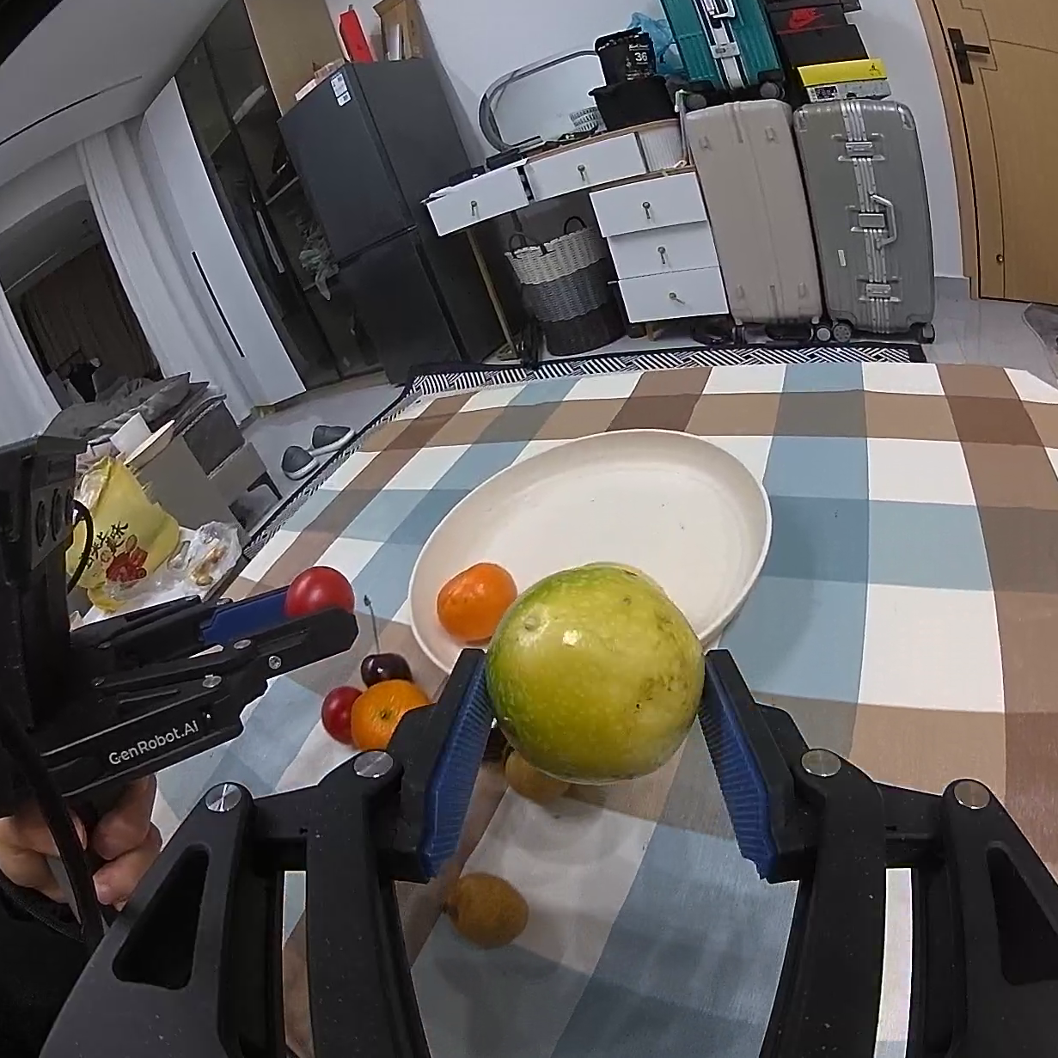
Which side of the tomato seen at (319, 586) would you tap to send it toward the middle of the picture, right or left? left
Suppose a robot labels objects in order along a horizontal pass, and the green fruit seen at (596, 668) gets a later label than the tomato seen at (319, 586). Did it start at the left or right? left
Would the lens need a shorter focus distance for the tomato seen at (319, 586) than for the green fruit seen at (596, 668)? no
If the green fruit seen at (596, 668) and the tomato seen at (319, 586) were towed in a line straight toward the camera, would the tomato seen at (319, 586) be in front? no
